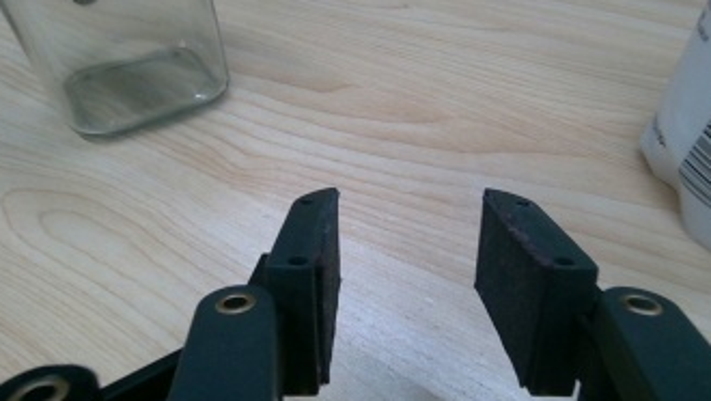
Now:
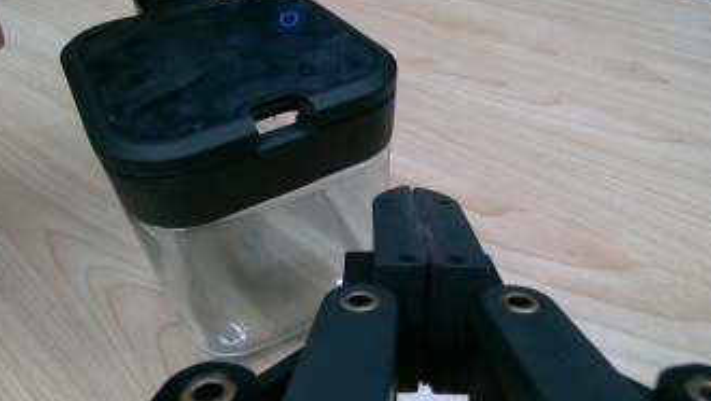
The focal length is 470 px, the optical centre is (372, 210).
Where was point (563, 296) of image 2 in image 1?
[378, 143]
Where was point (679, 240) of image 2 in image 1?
[487, 99]
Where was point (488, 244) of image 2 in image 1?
[318, 113]
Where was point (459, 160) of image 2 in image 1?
[306, 54]
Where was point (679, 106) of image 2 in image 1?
[514, 5]
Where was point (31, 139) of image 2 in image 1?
out of view
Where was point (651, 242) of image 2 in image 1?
[463, 102]
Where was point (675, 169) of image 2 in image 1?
[497, 50]
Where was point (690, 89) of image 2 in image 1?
out of view
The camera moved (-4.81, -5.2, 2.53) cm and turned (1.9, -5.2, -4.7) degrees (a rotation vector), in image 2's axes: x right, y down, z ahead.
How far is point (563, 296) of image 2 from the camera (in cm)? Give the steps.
In image 1: (378, 143)
Lens distortion: small
Without the rotation = (378, 143) rotated by (-1.9, 5.2, 4.7) degrees = (426, 161)
Disparity in x = 426 − 563 = -137 px
Pixels from centre = 426 − 372 = 54 px
Depth = (focal length × move right − pixels from centre × move ahead) / disparity = (470 × (-4.81) − 54 × 2.53) / (-137) = (-2260.7 − 136.62) / (-137) = -2397.32 / (-137) = 17.5 cm
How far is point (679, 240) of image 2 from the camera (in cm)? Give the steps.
In image 1: (487, 99)
Lens distortion: small
Without the rotation = (487, 99) rotated by (-1.9, 5.2, 4.7) degrees = (541, 124)
Disparity in x = 541 − 679 = -138 px
Pixels from centre = 541 − 372 = 169 px
Depth = (focal length × move right − pixels from centre × move ahead) / disparity = (470 × (-4.81) − 169 × 2.53) / (-138) = (-2260.7 − 427.57) / (-138) = -2688.27 / (-138) = 19.5 cm
